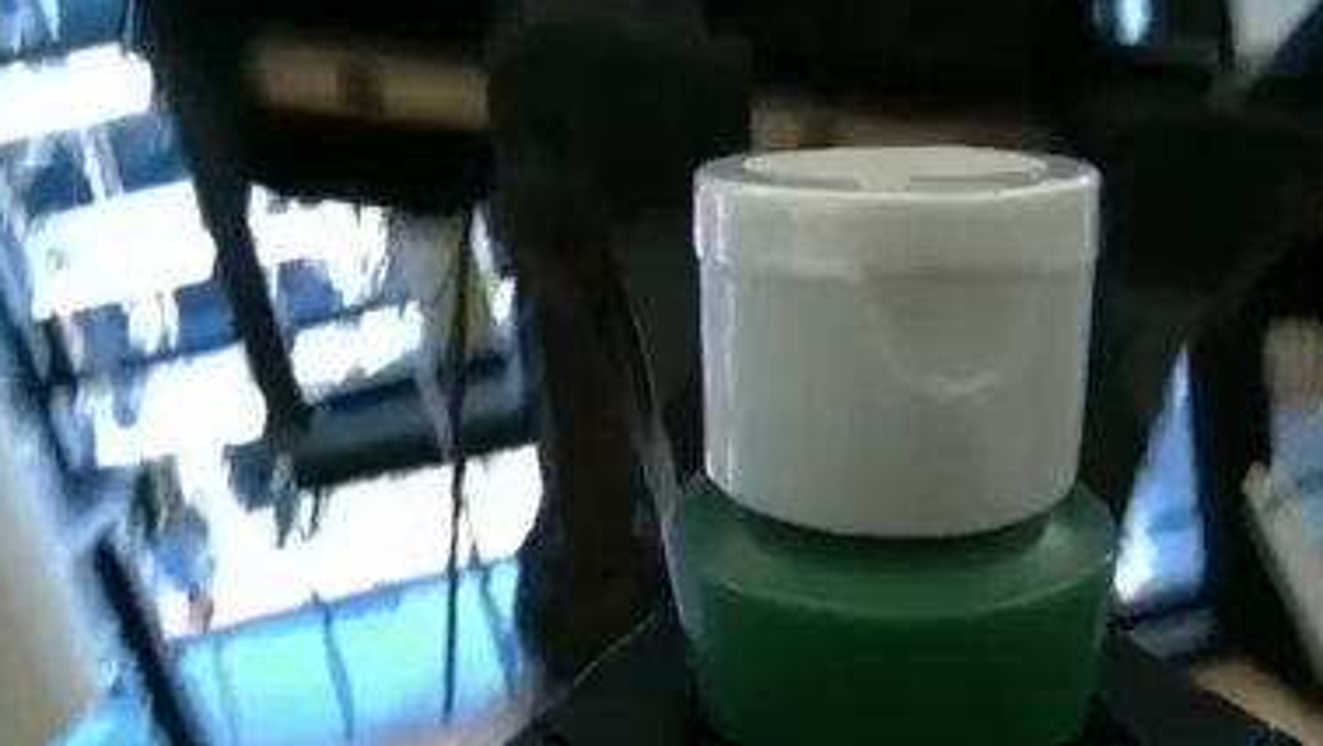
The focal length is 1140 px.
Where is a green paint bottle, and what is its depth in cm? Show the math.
Pixel: (890, 628)
Edges: (708, 460), (1076, 460)
Size in pixels = 1076 - 708 = 368 px
Real size ~ 2.5 cm
Distance = focal length * real size / size in pixels = 1140 * 2.5 / 368 = 7.7 cm
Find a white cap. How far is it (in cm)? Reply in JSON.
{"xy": [897, 337], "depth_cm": 7.0}
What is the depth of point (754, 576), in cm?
7.6
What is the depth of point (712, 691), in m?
0.079
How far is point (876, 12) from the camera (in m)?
0.153
